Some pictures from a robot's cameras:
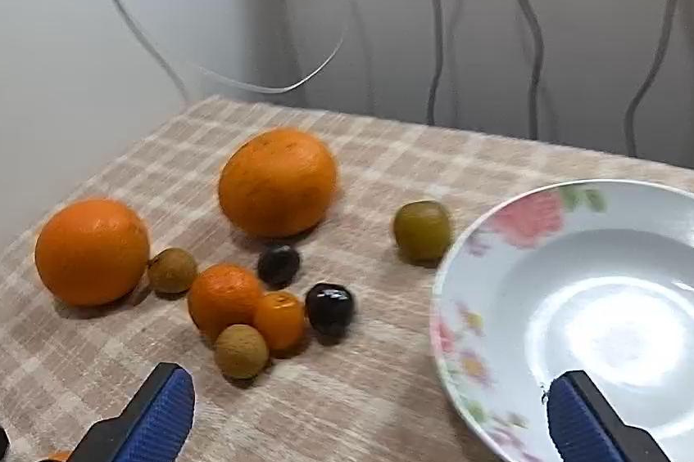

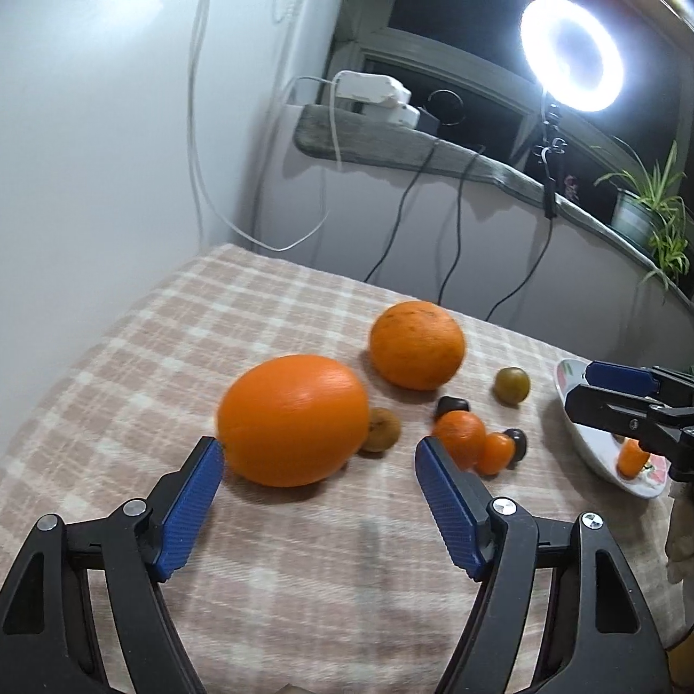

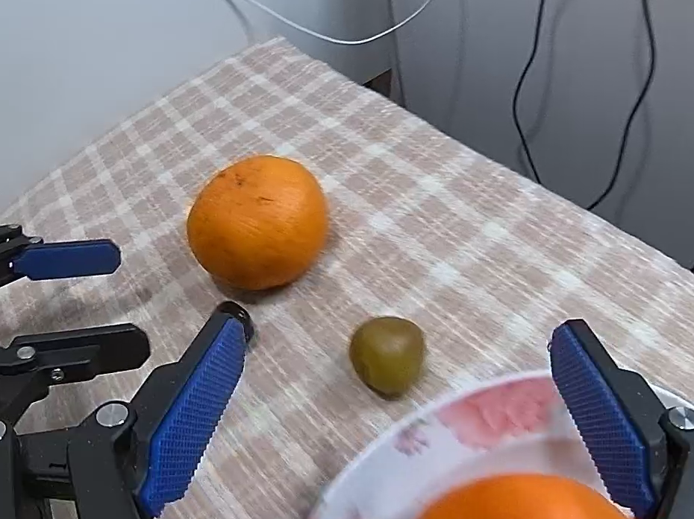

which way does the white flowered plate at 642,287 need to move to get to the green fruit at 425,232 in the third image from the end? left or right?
left
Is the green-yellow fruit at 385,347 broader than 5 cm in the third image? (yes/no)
No
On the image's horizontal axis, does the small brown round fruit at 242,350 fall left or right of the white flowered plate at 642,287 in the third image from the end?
left
